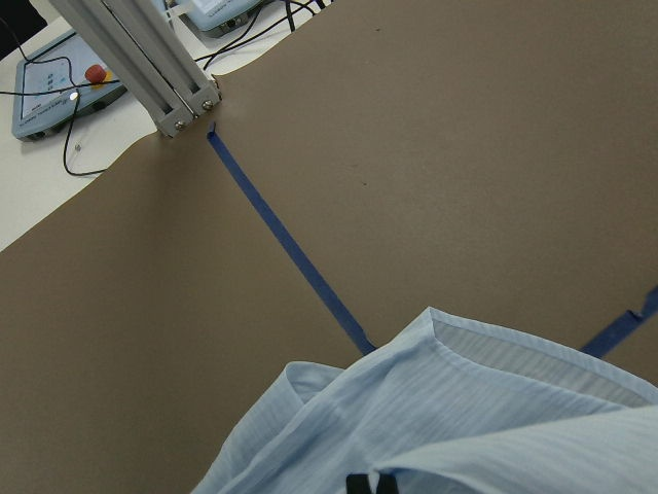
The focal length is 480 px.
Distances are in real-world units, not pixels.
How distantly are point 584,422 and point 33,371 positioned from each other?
15.58 inches

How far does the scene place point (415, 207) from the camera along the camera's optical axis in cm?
33.9

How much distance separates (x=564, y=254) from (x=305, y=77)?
11.11 inches

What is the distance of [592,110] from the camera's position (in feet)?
1.078

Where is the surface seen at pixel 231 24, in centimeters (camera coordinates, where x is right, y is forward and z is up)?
(-14.7, 71.0, 33.0)

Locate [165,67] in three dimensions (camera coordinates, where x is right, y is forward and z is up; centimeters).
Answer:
(-14.4, 41.3, 15.5)

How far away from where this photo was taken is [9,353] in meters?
0.404

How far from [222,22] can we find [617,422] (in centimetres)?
69.8

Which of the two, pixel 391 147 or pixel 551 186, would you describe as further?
pixel 391 147

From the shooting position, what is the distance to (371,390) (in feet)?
0.925

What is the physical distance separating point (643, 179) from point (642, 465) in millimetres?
181

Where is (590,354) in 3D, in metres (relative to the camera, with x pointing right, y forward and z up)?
(0.140, 0.255, -0.059)

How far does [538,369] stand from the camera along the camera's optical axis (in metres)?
0.259

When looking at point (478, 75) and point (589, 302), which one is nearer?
point (589, 302)

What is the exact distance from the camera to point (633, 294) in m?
0.262

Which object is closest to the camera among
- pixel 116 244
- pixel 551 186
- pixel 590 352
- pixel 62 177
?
pixel 590 352

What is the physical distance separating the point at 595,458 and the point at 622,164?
193mm

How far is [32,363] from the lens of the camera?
389 mm

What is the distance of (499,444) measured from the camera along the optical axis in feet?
0.707

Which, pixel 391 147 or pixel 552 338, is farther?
pixel 391 147

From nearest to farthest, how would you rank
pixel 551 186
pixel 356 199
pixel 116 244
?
1. pixel 551 186
2. pixel 356 199
3. pixel 116 244

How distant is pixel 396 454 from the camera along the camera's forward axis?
0.260m

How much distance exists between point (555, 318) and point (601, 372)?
3.6 cm
